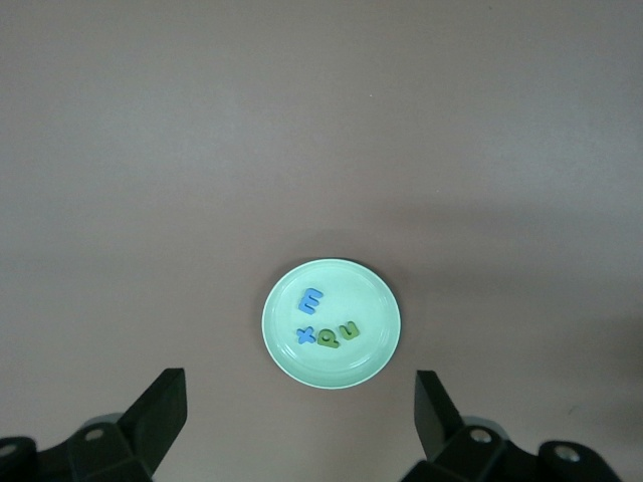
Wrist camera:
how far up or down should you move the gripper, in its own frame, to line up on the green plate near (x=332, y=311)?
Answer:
The gripper's vertical error to the green plate near (x=332, y=311), expressed in its own frame, is 7.3 cm down.
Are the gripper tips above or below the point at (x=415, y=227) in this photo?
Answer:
The gripper tips appear below the point at (x=415, y=227) in the photo.
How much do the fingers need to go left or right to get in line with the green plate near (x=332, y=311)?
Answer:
Compared with the fingertips, the green plate near (x=332, y=311) sits off to the side by 2.0 cm right.
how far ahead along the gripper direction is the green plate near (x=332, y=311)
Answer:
Depth-wise, along the approach, the green plate near (x=332, y=311) lies in front of the fingers by 41.2 cm.
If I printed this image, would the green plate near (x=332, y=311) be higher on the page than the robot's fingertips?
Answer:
Yes.
